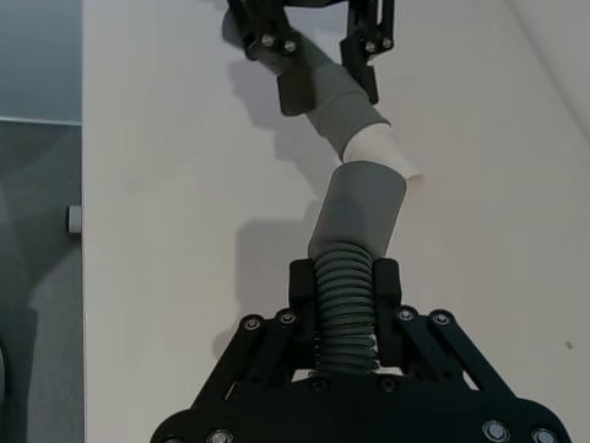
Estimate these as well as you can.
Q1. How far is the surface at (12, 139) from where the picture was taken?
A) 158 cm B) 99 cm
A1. A

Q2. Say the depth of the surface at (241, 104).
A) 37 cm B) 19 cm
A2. A

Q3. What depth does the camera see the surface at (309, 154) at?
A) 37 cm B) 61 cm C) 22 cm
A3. A

